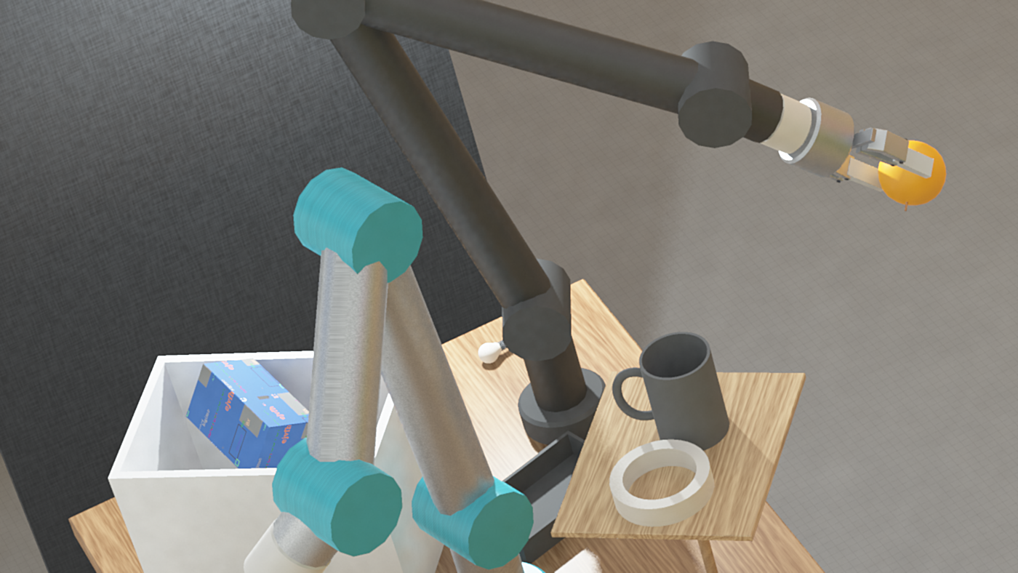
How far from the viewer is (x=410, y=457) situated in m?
4.836

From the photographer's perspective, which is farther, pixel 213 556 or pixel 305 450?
pixel 213 556

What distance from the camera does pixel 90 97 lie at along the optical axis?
5273 millimetres

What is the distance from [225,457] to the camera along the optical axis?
5.017 metres

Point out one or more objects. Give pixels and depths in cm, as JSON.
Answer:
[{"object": "box", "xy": [246, 413], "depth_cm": 481.2}]

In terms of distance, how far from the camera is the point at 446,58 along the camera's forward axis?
5.453 metres

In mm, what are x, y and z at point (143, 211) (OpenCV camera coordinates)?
(-442, -90, 5387)

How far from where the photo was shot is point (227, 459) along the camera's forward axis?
501.8 centimetres

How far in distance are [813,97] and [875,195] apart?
27.9cm

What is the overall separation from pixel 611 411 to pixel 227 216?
993mm

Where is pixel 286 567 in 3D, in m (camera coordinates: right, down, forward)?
(-0.220, 0.279, 4.418)

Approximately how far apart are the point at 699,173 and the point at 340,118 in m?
1.339

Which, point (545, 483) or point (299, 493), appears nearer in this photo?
point (299, 493)

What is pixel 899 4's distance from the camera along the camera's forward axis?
22.623ft

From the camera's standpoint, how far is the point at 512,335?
16.154ft

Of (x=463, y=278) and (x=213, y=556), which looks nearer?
(x=213, y=556)

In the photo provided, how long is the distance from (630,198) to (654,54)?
1980mm

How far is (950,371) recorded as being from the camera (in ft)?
20.330
